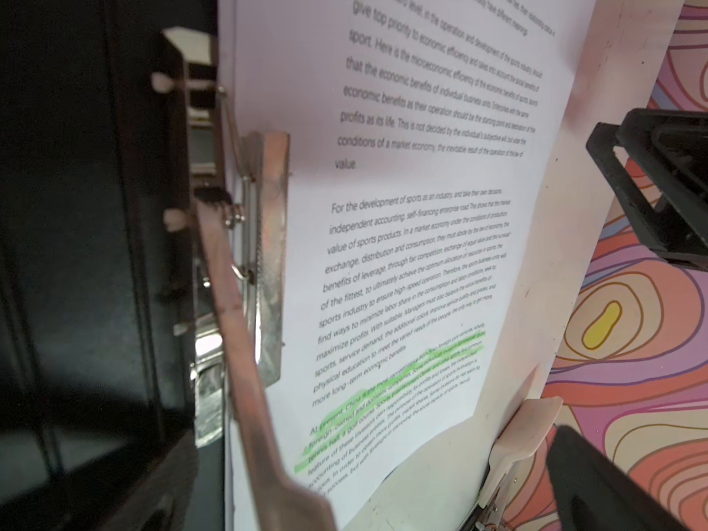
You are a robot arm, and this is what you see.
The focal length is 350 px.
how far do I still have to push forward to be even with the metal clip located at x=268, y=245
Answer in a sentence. Along the gripper's pointing direction, the metal clip located at x=268, y=245 lies ahead of the fingertips by 2.6 centimeters.
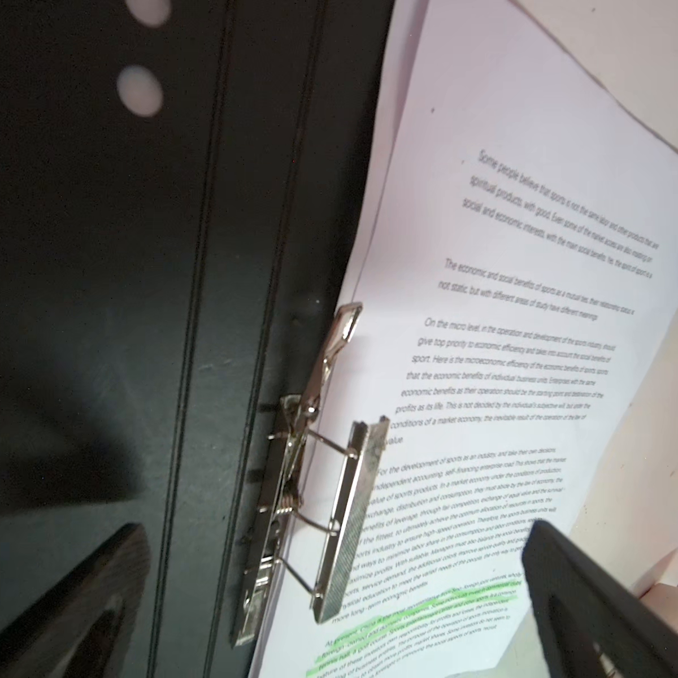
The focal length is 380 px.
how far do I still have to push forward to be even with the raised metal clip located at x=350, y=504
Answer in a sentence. Along the gripper's pointing direction, the raised metal clip located at x=350, y=504 lies ahead of the fingertips by 1.5 centimeters.
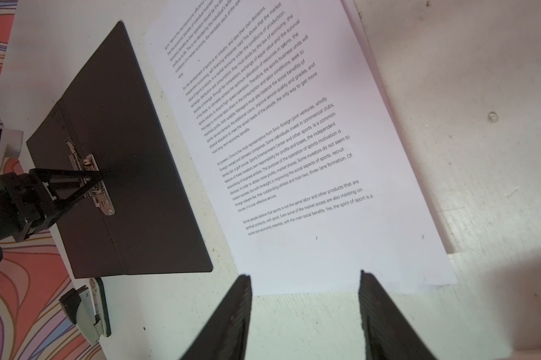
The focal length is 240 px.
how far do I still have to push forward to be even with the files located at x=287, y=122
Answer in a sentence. Along the gripper's pointing direction, the files located at x=287, y=122 lies ahead of the fingertips by 13.4 centimeters.
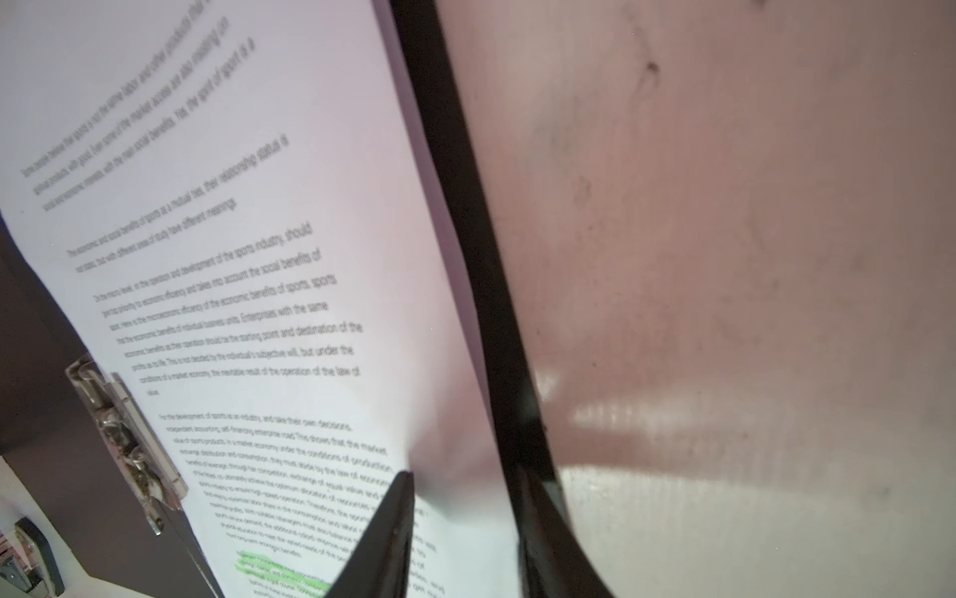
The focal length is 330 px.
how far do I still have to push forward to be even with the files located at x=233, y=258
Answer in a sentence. Along the gripper's pointing direction, the files located at x=233, y=258 lies ahead of the fingertips by 3.2 centimeters.
